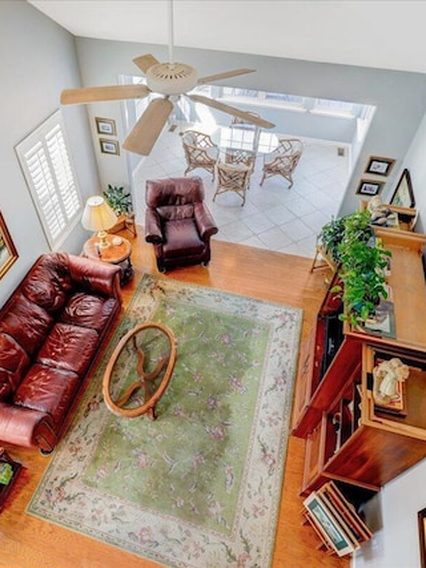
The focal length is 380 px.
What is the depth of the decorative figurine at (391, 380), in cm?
226.2
